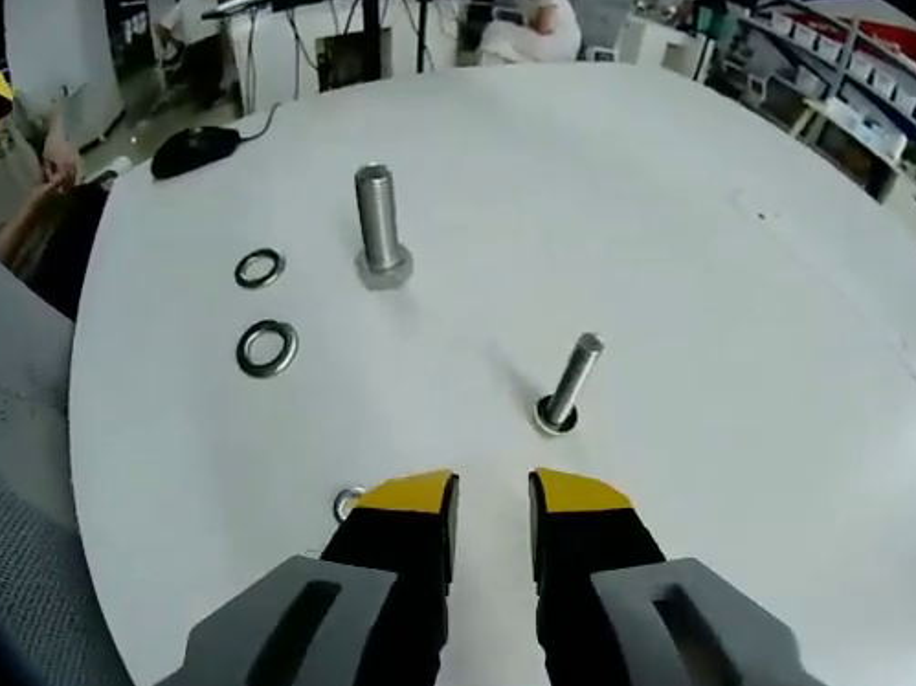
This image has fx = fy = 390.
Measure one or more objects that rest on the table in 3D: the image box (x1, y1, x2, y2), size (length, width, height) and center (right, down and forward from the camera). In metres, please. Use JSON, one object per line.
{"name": "silver metal bolt", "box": [534, 332, 604, 435], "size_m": [0.017, 0.011, 0.061], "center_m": [0.043, 0.021, 0.145]}

